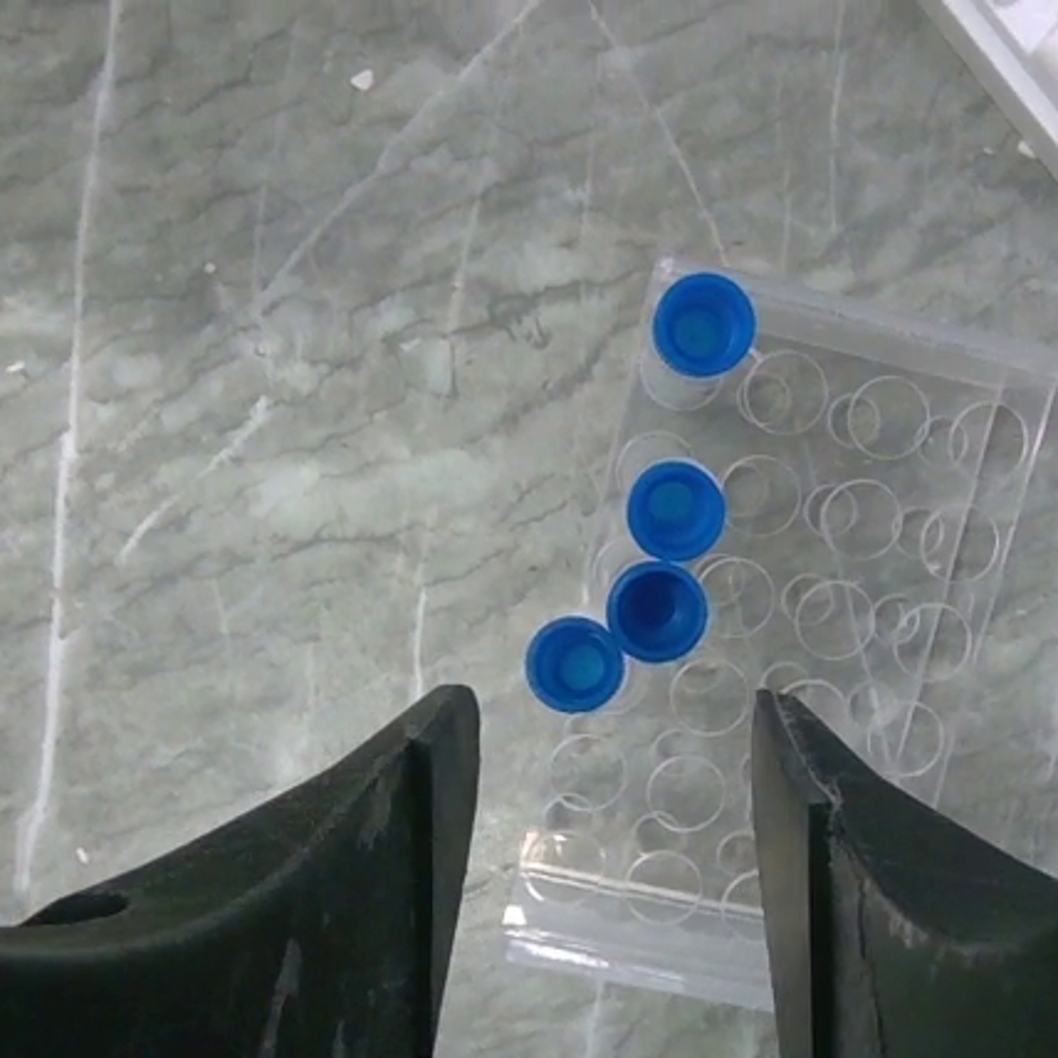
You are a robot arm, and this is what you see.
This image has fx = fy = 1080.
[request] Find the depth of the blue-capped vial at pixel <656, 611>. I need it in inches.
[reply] approximately 5.6in
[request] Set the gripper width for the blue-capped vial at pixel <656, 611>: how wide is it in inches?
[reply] approximately 0.5in
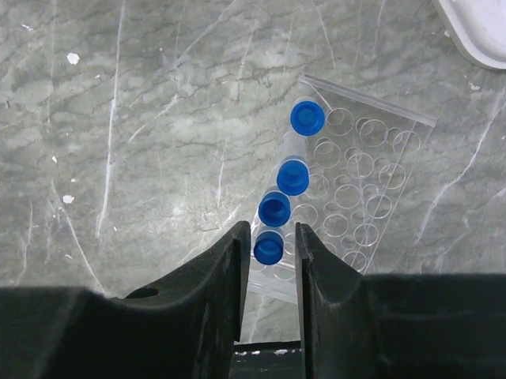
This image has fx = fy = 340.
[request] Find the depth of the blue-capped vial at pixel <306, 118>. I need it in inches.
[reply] approximately 5.1in
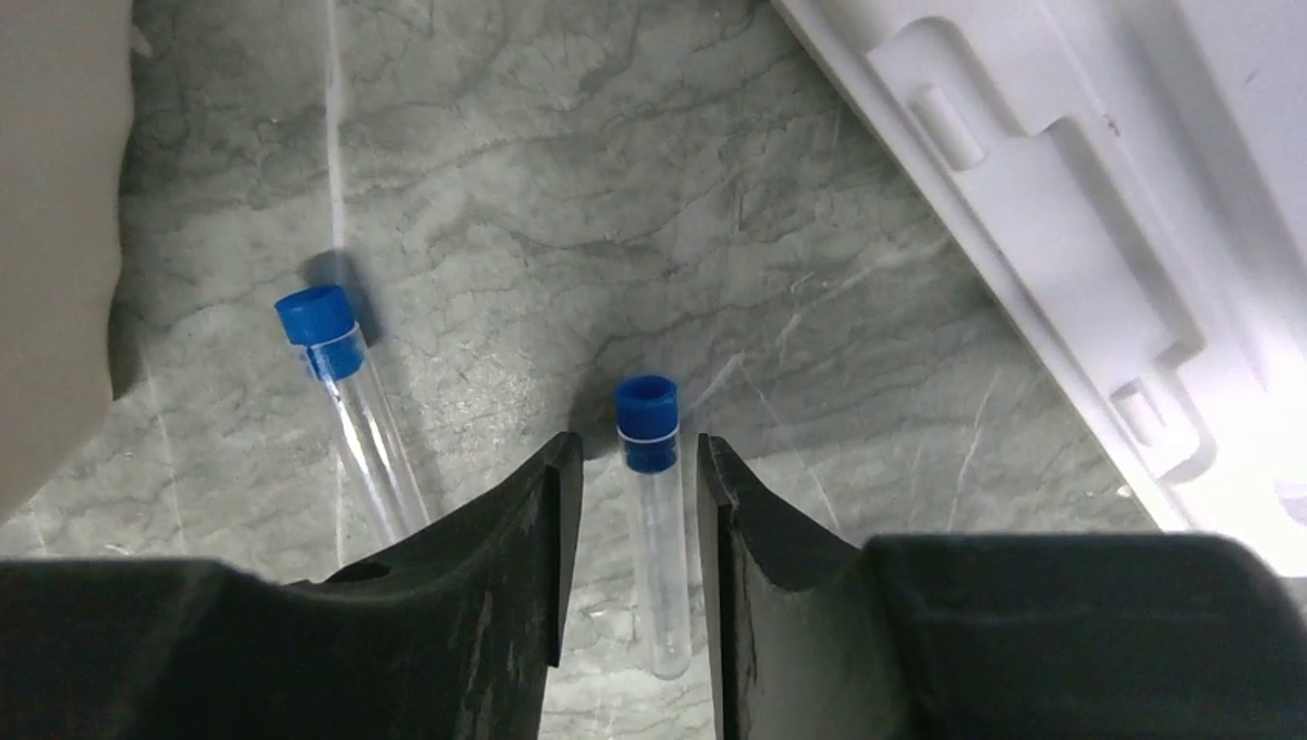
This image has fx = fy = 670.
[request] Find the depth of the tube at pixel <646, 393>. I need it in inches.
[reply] approximately 5.6in
